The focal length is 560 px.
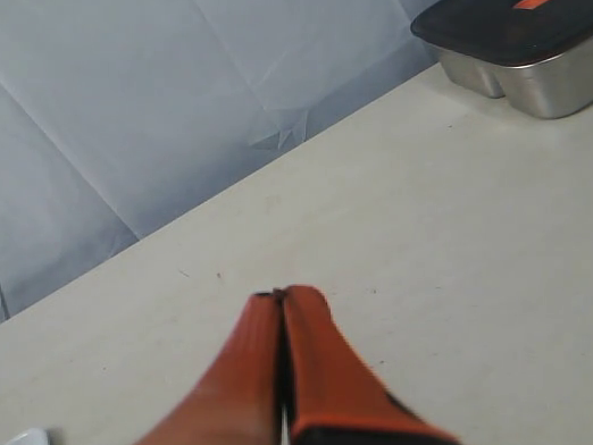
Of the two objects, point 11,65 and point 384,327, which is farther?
point 11,65

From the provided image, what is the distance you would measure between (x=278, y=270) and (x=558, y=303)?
0.800 feet

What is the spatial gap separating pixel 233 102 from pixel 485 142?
0.346 metres

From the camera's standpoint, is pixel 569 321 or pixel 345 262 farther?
pixel 345 262

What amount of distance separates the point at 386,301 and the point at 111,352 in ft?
0.922

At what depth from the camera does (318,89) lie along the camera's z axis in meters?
0.762

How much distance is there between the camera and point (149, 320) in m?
0.564

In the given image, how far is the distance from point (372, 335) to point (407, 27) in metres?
0.491

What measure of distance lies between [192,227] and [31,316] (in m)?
0.226

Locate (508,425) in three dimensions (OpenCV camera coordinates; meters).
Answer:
(0.114, 0.109, 0.318)

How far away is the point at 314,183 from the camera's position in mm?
625

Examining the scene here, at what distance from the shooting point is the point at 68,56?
0.659 metres

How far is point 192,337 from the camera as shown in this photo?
50.7cm

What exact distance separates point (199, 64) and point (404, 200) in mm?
343

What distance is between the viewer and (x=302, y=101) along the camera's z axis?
2.510ft

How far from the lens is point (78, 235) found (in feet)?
2.583

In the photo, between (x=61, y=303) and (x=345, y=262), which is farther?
(x=61, y=303)

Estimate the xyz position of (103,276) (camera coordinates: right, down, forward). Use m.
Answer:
(-0.235, 0.066, 0.687)

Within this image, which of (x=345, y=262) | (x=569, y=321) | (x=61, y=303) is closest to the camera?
(x=569, y=321)

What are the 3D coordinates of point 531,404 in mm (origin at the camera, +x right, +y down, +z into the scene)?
(128, 99, 321)

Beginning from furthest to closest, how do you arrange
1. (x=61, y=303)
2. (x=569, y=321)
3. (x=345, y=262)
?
(x=61, y=303) → (x=345, y=262) → (x=569, y=321)

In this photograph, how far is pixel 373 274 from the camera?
1.513 ft

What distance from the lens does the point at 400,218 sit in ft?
1.647
